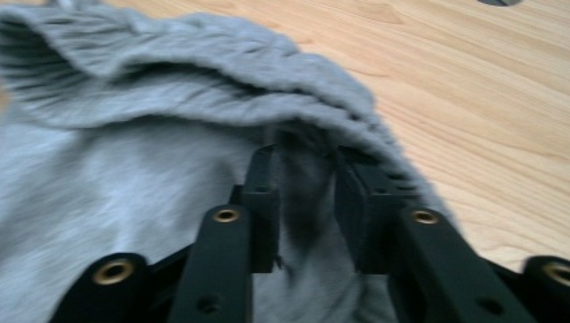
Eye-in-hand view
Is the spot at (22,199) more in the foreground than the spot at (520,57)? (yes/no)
yes

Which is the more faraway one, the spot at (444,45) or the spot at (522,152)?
the spot at (444,45)

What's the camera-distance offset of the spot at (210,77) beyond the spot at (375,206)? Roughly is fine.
5 centimetres

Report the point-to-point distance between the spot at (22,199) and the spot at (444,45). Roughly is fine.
28 centimetres

